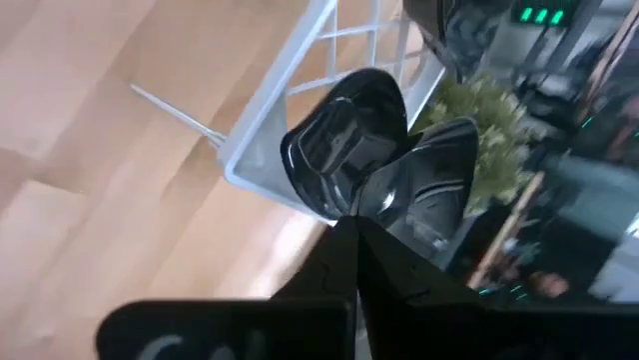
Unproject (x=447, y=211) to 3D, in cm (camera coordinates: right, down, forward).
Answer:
(6.2, 1.6, 15.8)

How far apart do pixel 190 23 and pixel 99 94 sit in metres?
0.087

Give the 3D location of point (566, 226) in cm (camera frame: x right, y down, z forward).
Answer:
(227.0, 43.2, 295.2)

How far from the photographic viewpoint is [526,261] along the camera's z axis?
298.5 cm

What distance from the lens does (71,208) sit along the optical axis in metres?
0.251

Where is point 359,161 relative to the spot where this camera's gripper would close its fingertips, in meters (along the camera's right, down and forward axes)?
(0.009, -0.027, 0.045)

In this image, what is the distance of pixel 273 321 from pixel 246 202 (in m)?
0.359

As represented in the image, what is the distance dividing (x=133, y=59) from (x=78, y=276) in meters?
0.189

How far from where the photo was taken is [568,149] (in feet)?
10.519

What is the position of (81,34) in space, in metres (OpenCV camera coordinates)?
(-0.156, -0.095, 0.210)

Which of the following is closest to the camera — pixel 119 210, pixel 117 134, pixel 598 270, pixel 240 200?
pixel 117 134

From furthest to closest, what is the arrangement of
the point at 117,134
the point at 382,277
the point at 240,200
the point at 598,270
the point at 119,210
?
the point at 598,270 → the point at 240,200 → the point at 119,210 → the point at 117,134 → the point at 382,277

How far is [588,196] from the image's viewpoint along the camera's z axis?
2.980 metres

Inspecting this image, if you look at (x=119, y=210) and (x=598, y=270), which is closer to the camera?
(x=119, y=210)

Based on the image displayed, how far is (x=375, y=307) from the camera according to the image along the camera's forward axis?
0.245 ft

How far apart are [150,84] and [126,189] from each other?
9.2cm

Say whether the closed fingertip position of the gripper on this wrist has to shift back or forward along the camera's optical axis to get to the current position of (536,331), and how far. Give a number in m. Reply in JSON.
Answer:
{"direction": "back", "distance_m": 0.075}

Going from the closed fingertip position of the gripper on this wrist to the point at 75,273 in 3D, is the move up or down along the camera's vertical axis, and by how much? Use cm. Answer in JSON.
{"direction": "down", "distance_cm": 6.1}

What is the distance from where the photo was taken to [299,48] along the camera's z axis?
0.509ft

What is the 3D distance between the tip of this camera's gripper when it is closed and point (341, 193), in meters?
0.045

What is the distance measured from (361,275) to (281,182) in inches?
4.31

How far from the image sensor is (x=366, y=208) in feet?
0.452

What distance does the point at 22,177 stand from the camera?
0.220 metres

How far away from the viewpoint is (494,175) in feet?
1.164

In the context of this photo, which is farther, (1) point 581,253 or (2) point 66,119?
(1) point 581,253

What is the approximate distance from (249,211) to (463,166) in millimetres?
286

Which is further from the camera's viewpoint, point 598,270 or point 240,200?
point 598,270
